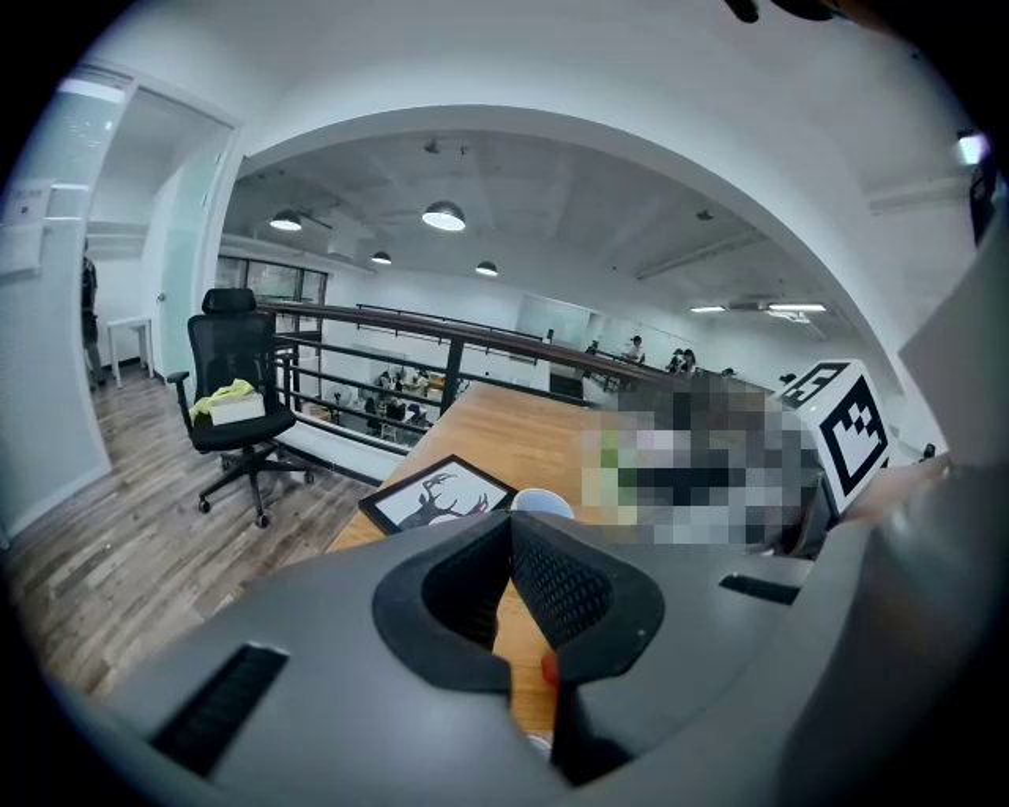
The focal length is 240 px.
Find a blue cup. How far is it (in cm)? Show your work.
Position in the image: (541, 505)
Edges: (514, 497), (570, 506)
Span in the image = √((570 - 514)² + (506 - 497)²) = 57 px
True span ≈ 7.3 cm
Distance from the camera = focal length × true span / span in the image = 240 × 7.3 / 57 = 30.7 cm
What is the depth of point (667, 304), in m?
5.659
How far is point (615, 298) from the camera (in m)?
5.831
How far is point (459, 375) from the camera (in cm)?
118.0
